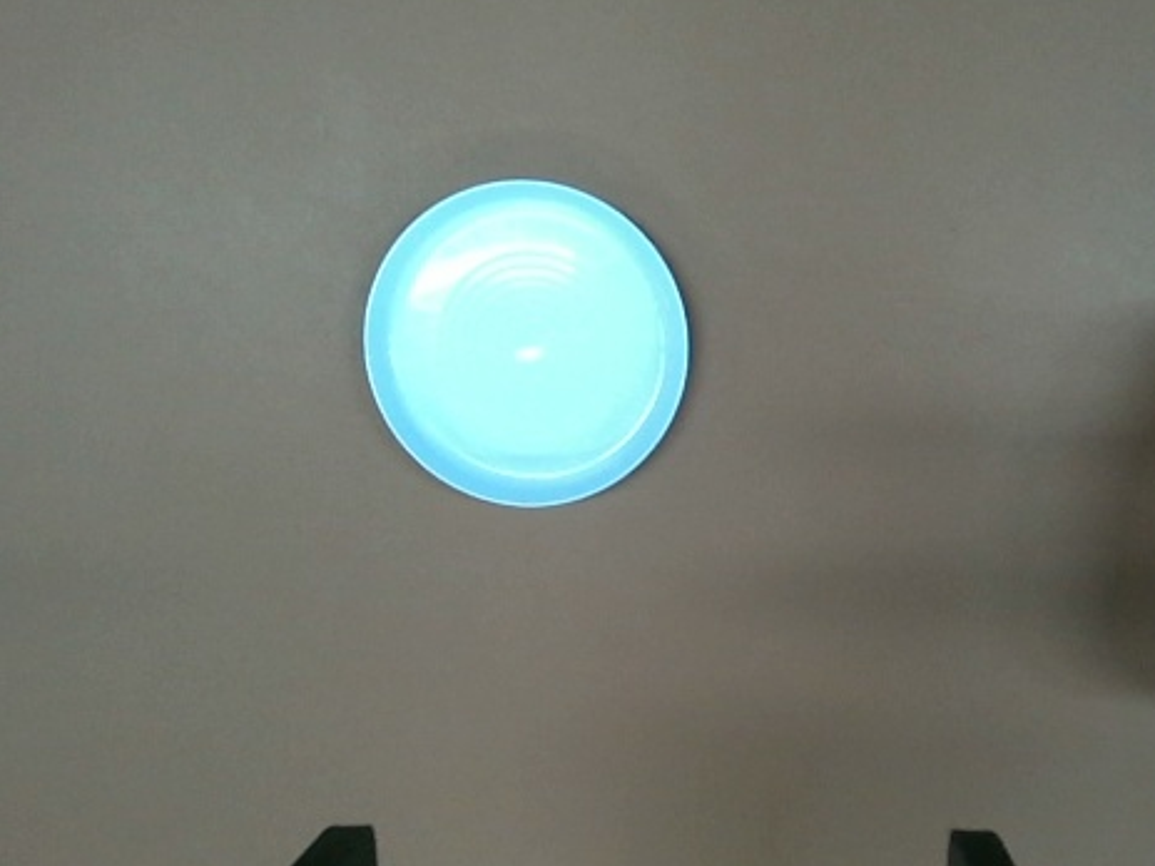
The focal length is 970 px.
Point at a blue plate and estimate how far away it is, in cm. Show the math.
Location: (523, 309)
Opposite edges: (410, 227), (642, 459)
Apparent size = √((642 - 410)² + (459 - 227)²) = 328 px
Physical size ≈ 18.5 cm
Distance = focal length × physical size / apparent size = 970 × 18.5 / 328 = 54.7 cm
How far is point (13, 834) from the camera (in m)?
0.62
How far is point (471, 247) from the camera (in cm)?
55.2
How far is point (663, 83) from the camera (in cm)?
54.7
